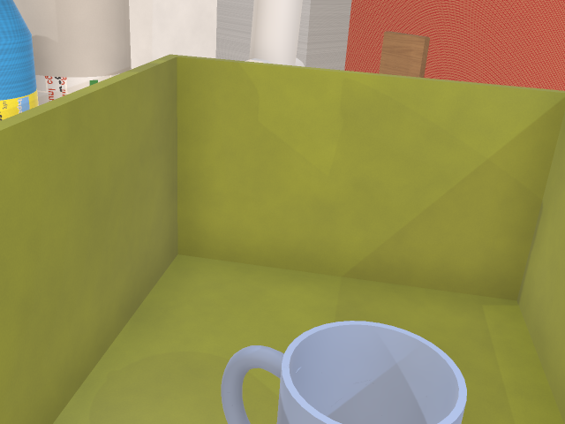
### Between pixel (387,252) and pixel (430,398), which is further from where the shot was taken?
pixel (387,252)

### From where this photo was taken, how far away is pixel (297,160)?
0.463 m

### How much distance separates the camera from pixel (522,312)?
0.459 m

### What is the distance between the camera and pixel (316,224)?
0.481 m

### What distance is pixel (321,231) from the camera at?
0.483 m

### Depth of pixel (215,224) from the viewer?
0.496 m

